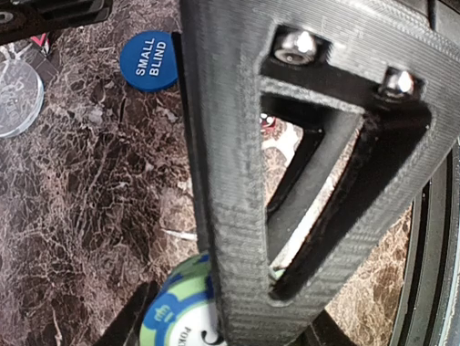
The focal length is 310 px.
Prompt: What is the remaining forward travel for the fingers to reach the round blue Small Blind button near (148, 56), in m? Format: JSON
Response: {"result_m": 0.156}

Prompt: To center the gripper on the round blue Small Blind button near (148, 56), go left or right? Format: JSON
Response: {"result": "left"}

